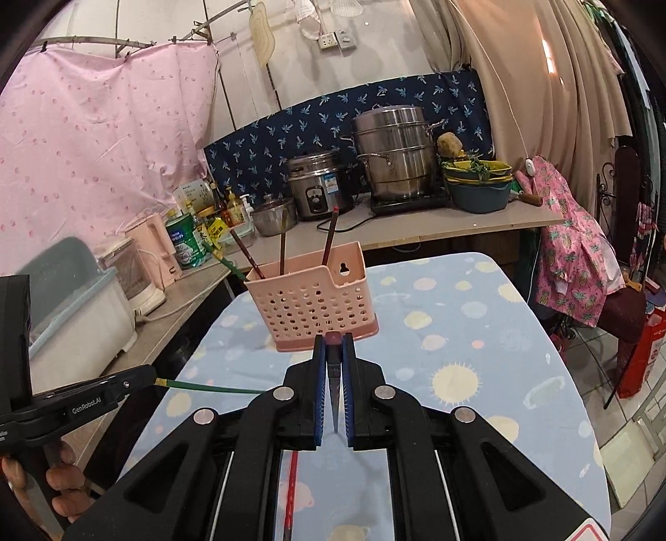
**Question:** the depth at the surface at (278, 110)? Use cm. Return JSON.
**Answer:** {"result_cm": 111.7}

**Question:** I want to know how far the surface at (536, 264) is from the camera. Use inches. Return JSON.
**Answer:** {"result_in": 28.4}

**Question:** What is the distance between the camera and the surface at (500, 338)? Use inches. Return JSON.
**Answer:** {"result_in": 12.8}

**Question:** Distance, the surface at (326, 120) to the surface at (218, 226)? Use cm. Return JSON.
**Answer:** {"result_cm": 69.6}

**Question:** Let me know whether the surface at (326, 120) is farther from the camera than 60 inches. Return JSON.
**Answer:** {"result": false}

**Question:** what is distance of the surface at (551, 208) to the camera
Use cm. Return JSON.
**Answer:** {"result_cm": 64.1}

